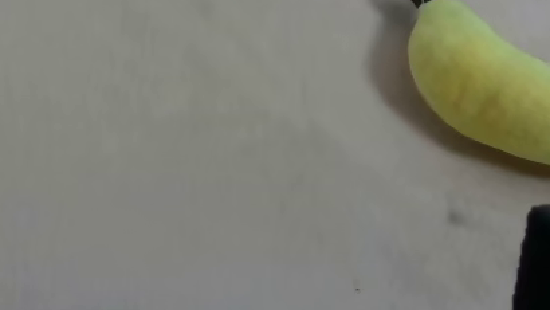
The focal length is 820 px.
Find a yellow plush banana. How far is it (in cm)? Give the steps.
Position in the image: (510, 101)
Endpoints: (458, 130), (514, 47)
Apparent size = √((514 - 458)² + (130 - 47)²) = 100 px
True size ≈ 4.9 cm
Depth = focal length × true size / apparent size = 820 × 4.9 / 100 = 40.2 cm
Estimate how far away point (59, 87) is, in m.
0.432
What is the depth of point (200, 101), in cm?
43.1
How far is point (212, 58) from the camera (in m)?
0.448
